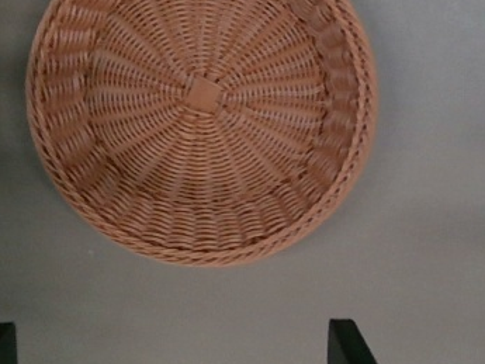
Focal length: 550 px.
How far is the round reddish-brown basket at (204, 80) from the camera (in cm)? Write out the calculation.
Physical size ~ 29.0 cm
Edges: (27, 92), (376, 92)
Size in pixels = 376 - 27 = 349 px
Distance from the camera = focal length * physical size / size in pixels = 550 * 29.0 / 349 = 45.7 cm
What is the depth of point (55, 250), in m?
0.54
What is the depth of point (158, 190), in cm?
51.4
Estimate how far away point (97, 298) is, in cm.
55.3
